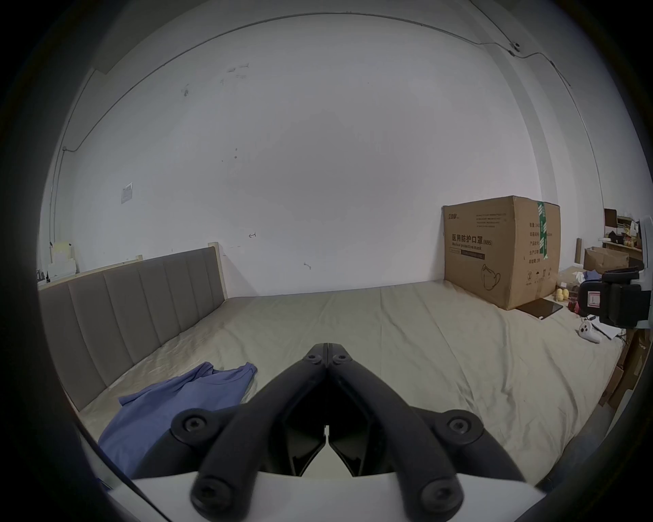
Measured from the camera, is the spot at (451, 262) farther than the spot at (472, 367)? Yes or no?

Yes.

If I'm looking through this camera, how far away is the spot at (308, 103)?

99.5 centimetres.

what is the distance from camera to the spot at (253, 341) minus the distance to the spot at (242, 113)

-37.6 centimetres.

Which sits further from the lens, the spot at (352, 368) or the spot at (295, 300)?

The spot at (295, 300).

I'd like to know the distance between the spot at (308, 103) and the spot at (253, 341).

140.0 centimetres.

